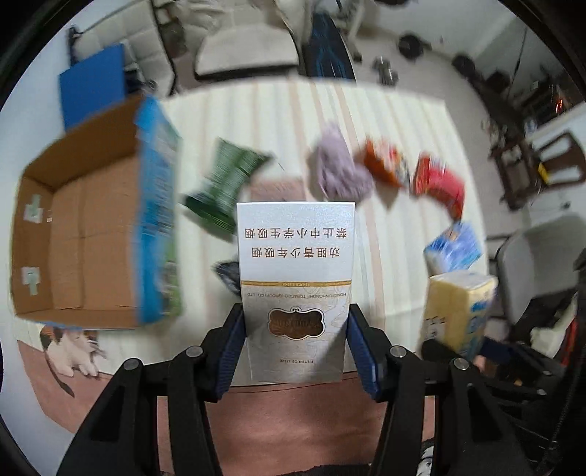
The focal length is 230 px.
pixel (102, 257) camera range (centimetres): 26.0
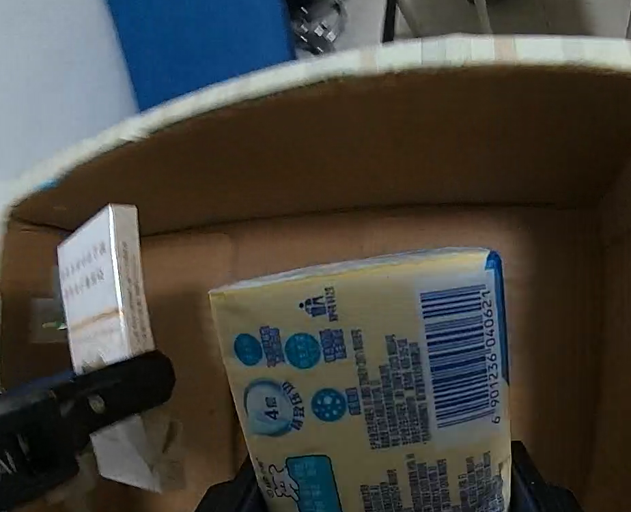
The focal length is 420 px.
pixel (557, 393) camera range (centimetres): 15.6
